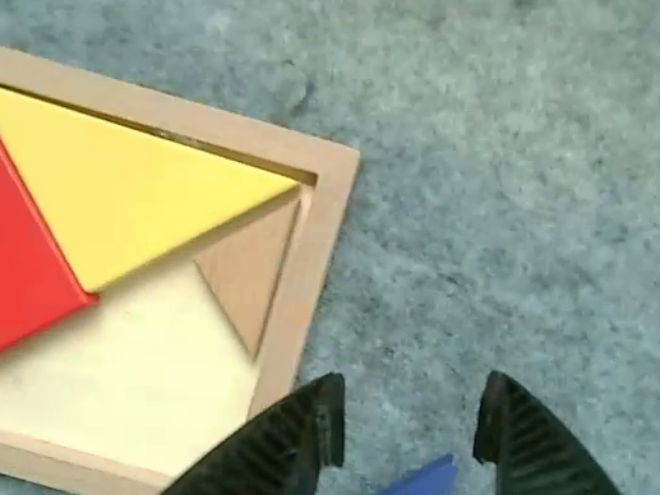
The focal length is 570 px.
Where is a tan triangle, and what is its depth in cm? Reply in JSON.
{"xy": [240, 267], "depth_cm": 16.4}
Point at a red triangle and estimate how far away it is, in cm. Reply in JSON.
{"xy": [19, 286], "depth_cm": 16.3}
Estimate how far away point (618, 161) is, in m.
0.17
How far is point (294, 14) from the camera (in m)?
0.17
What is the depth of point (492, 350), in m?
0.17
